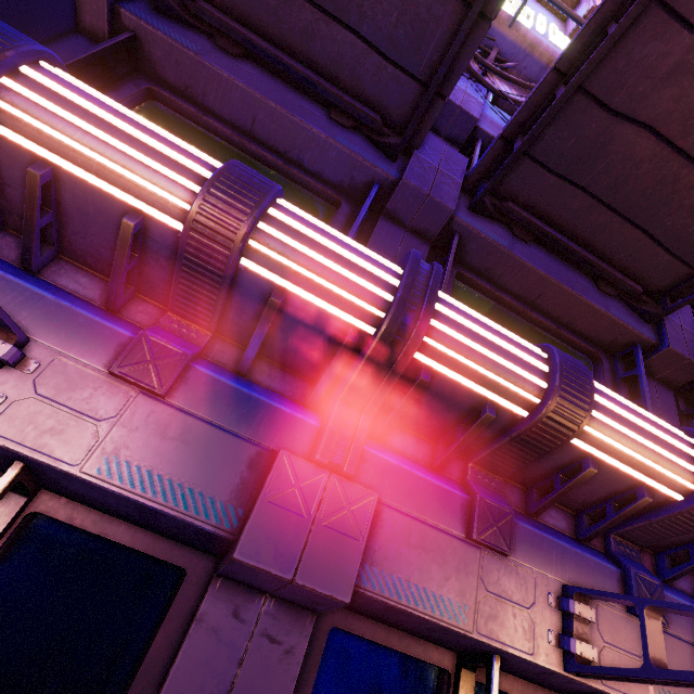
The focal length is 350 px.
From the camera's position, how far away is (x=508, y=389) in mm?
2943

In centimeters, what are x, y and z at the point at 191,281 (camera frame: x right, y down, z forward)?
(-122, -51, 271)

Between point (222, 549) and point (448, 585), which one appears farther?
point (448, 585)

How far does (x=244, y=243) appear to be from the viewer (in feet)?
8.36

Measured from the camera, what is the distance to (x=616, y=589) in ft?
11.0

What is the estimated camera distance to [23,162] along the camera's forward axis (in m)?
2.47

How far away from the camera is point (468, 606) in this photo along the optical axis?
2781 millimetres

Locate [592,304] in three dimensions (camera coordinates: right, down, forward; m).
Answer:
(3.87, -0.67, 5.46)

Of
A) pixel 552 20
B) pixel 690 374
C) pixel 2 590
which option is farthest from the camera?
pixel 552 20

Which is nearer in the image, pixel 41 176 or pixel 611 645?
pixel 41 176

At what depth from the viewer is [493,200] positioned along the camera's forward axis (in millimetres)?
5281

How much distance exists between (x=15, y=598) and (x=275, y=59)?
6193 millimetres

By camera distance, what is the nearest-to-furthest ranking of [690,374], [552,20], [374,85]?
[374,85]
[690,374]
[552,20]

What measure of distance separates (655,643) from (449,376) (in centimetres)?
233

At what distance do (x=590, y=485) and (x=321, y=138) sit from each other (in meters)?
5.22

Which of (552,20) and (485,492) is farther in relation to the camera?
(552,20)

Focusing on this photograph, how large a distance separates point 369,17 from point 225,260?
4.01m

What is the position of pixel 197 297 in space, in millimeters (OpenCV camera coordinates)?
(-1204, -399, 2803)

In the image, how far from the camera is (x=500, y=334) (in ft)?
9.98

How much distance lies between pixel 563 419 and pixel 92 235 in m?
4.11

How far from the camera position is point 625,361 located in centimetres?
600

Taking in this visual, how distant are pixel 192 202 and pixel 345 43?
147 inches

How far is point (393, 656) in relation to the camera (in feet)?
10.0
